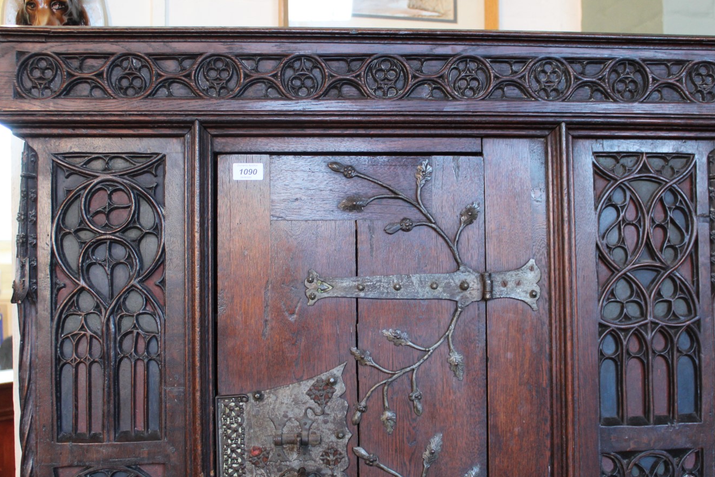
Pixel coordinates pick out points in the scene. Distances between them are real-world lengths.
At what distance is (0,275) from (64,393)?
148 inches

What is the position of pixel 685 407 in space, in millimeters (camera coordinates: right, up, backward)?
(830, -426, -1351)

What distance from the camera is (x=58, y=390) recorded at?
52.0 inches

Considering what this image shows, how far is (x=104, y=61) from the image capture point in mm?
1344

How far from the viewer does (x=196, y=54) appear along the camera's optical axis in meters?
1.34

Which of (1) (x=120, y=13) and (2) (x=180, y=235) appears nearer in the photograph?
(2) (x=180, y=235)

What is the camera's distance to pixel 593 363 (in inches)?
52.5

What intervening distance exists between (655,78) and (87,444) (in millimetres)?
1638

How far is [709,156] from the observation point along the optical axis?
138 centimetres

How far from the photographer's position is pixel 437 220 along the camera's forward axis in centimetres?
139

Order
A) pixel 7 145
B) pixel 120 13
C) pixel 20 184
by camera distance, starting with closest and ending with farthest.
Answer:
pixel 20 184, pixel 120 13, pixel 7 145

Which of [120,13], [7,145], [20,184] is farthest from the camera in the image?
[7,145]

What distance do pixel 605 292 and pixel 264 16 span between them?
4.14 feet

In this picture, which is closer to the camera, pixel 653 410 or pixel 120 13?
pixel 653 410

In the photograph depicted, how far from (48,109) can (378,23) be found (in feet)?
3.20

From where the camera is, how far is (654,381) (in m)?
1.36

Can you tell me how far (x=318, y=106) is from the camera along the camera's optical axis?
133 cm

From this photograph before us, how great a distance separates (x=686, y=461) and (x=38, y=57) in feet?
6.11

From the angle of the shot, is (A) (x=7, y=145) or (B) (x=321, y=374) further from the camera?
(A) (x=7, y=145)

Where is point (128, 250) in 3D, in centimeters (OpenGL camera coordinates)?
(-55, -3, -134)

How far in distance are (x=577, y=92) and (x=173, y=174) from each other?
1007mm

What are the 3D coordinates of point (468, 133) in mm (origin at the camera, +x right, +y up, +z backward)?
(279, 262, -1376)

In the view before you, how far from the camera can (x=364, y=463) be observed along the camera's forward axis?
1350mm
